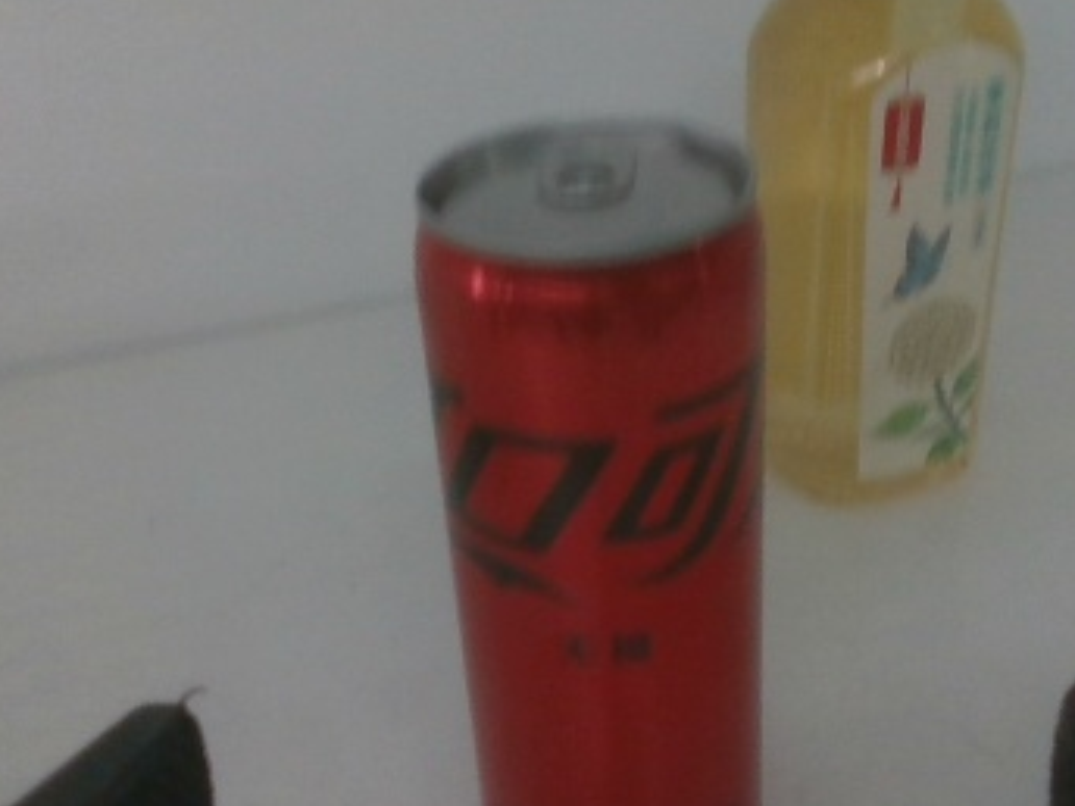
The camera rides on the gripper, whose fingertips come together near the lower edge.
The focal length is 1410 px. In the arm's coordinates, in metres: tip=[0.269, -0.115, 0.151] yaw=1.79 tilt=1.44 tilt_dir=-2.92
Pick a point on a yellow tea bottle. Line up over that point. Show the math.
Yellow tea bottle: pixel (882, 185)
Spot straight below the gripper: below the picture
Gap right in the picture ≈ 0.072 m
Gap up in the picture ≈ 0.244 m
Picture right, in the arm's axes = (cos(yaw), sin(yaw)) = (cos(1.79), sin(1.79)) = (-0.217, 0.976)
Picture up, in the arm's axes = (-sin(yaw), cos(yaw)) = (-0.976, -0.217)
Move = gap right × picture right + gap up × picture up = 0.072 × (-0.217, 0.976) + 0.244 × (-0.976, -0.217) = (-0.254, 0.017) m
Goal = tip + move = (0.269, -0.115) + (-0.254, 0.017) = (0.015, -0.098) m
Distance to move = √((-0.254)² + 0.017²) = 0.255 m
Lined up before moving (within 0.02 m)? 0.255 ≥ 0.02, so no
